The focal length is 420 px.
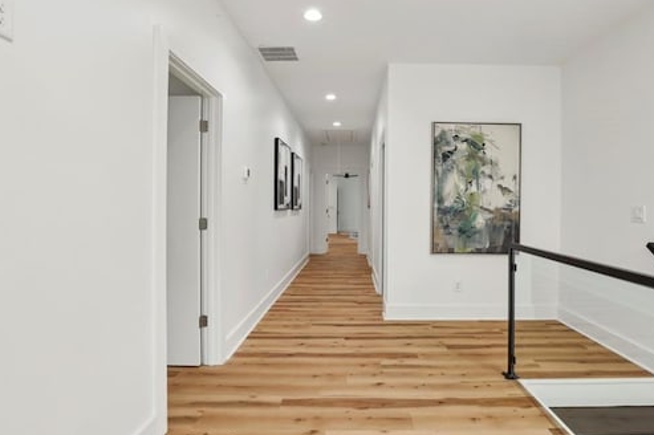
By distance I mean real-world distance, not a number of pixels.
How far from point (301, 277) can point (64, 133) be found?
18.8ft

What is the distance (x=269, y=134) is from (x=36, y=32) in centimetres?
358

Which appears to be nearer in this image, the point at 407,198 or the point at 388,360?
the point at 388,360

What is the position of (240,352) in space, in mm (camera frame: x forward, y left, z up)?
(3506, 702, -1112)

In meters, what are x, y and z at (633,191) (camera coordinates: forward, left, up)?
(3.18, -2.47, 0.21)

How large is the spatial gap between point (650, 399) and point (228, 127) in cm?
335

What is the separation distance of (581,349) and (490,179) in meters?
1.97

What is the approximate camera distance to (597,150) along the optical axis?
144 inches

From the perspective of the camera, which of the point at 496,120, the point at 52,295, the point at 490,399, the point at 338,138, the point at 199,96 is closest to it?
the point at 52,295

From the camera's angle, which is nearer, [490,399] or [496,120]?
[490,399]

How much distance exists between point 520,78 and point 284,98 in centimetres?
307

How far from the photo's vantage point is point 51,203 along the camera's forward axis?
1446 millimetres

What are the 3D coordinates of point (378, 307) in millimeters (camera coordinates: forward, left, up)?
(5022, -639, -1084)

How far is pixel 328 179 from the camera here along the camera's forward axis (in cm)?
1118

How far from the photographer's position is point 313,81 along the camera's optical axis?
16.5 feet

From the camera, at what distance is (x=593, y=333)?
2.82 metres

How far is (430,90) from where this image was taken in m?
4.32

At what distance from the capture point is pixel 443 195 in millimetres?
4321

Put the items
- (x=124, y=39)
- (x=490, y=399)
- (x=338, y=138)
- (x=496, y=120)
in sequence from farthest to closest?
(x=338, y=138) → (x=496, y=120) → (x=490, y=399) → (x=124, y=39)

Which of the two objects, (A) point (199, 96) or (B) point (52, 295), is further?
(A) point (199, 96)

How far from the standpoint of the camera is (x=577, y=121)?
3.97 meters

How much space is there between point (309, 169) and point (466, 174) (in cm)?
594

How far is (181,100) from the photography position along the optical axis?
10.2ft
